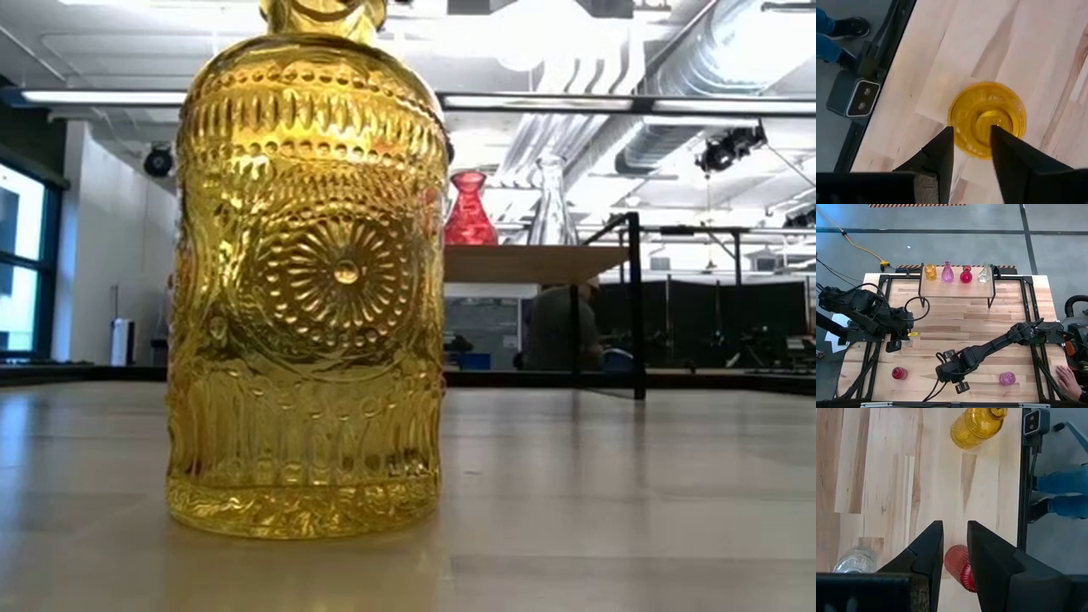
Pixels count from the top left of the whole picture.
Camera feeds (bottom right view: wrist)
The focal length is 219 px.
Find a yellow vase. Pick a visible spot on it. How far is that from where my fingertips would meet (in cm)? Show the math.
Where the fingertips would meet: at (957, 531), depth ≈ 11.0 cm
Yellow vase: at (977, 424), depth ≈ 34.4 cm
Forward = object depth − fingertip depth = 34.4 − 11.0 = 23.4 cm
Right of the fingertips ≈ 5.2 cm
Down from the fingertips ≈ -12.7 cm
Distance = √(forward² + right² + down²) = √(23.4² + 5.2² + (-12.7)²) = 27.1 cm
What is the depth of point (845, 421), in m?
0.39
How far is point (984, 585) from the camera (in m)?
0.08
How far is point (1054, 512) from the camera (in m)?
1.33
